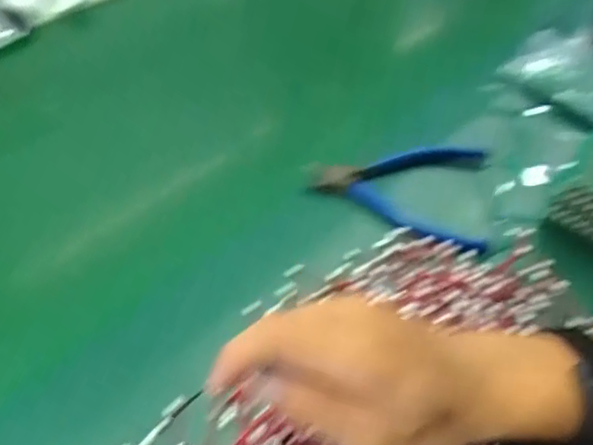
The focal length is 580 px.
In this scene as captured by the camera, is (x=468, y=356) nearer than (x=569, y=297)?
Yes

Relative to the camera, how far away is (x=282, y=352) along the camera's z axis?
0.241 meters

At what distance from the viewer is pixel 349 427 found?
0.240m

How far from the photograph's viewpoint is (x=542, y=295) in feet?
1.267

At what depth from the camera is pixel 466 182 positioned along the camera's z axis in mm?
468

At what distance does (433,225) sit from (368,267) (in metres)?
0.077

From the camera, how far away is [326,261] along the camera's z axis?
2.569 feet

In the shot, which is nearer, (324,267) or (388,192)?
(388,192)

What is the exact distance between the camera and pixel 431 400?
243 mm

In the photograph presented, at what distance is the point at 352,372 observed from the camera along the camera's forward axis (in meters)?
0.238

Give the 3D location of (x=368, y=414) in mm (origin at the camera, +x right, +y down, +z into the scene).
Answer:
(29, 78, 238)

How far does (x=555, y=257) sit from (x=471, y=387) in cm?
18.6

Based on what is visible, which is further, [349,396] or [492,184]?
[492,184]

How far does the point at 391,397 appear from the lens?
237 mm

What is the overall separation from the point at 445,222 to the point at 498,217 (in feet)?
0.131

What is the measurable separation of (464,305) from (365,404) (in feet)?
0.515

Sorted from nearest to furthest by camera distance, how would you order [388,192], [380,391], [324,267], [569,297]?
[380,391], [569,297], [388,192], [324,267]

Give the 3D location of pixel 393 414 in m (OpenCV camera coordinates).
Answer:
(0.039, 0.078, 0.238)

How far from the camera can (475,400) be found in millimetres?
259

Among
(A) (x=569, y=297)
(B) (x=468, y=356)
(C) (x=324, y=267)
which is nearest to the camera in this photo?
(B) (x=468, y=356)

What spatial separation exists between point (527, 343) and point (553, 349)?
1.2 centimetres

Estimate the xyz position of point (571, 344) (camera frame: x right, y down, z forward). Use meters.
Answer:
(0.136, 0.060, 0.292)

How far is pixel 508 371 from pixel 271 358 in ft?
0.361
